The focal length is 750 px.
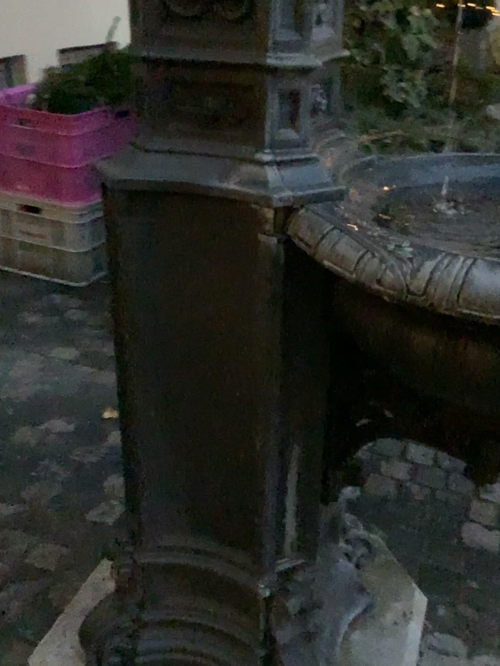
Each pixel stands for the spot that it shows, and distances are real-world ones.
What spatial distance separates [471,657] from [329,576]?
0.39 m

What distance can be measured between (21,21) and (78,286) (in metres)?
2.06

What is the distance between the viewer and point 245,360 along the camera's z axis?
109cm

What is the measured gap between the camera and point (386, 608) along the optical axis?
1527mm

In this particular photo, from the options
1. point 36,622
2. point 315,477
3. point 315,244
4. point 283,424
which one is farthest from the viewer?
point 36,622

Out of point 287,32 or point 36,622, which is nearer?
point 287,32

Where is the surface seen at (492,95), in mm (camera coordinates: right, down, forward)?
(889, -870, 2694)

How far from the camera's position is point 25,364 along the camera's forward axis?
2582 millimetres

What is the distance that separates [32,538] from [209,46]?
4.33ft

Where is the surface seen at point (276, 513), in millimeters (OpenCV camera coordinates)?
(42, 284, 1180)

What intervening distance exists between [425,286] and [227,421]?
47 centimetres

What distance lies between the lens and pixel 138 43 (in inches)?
38.9

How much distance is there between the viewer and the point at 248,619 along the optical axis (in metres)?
1.30

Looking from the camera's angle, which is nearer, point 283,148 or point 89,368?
point 283,148

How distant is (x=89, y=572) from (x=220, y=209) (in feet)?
3.19

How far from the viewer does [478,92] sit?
8.81 ft

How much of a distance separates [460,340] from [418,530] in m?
1.21

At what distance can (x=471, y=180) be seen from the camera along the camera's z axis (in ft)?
3.90

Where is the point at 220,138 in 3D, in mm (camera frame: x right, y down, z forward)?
(-40, -263, 1006)

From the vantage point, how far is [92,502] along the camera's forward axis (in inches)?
78.2

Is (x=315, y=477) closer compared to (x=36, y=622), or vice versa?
(x=315, y=477)

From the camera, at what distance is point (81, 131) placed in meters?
2.99

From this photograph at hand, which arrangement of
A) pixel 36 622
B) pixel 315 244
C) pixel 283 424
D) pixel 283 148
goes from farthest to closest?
1. pixel 36 622
2. pixel 283 424
3. pixel 283 148
4. pixel 315 244
